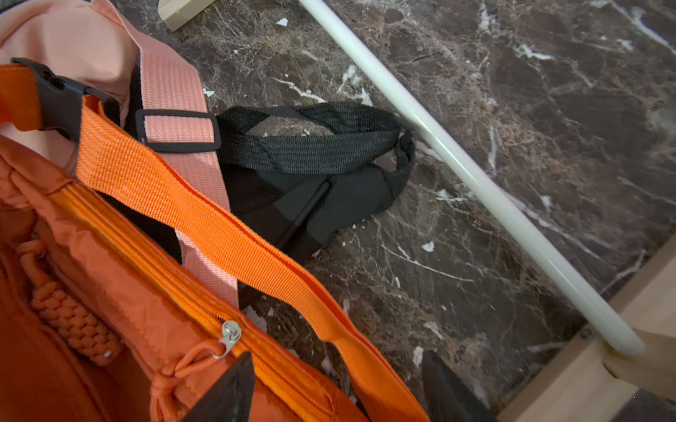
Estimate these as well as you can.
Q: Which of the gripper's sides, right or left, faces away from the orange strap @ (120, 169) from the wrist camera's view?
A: right
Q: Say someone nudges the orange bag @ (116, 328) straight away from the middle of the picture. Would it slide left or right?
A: left
